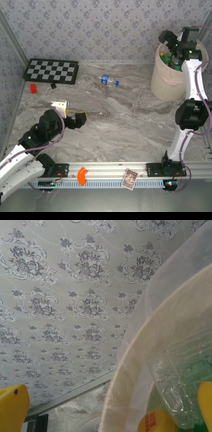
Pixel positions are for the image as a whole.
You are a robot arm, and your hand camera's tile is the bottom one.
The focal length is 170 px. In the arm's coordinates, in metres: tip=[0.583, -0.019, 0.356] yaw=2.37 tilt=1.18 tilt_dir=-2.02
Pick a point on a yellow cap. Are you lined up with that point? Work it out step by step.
Yellow cap: pixel (159, 421)
Going straight down, the gripper lands at: (169, 411)
Offset right in the picture ≈ -0.007 m
Offset up in the picture ≈ -0.007 m
Picture right, in the arm's axes = (cos(yaw), sin(yaw)) = (cos(2.37), sin(2.37)) = (-0.717, 0.697)
Picture up, in the arm's axes = (-sin(yaw), cos(yaw)) = (-0.697, -0.717)
Move = offset right × picture right + offset up × picture up = -0.007 × (-0.717, 0.697) + (-0.007) × (-0.697, -0.717) = (0.010, 0.000) m
Goal = tip + move = (0.583, -0.019) + (0.010, 0.000) = (0.593, -0.019) m
Distance to move = √(0.010² + 0.000²) = 0.010 m
Lined up (within 0.02 m)? 0.010 < 0.02, so yes
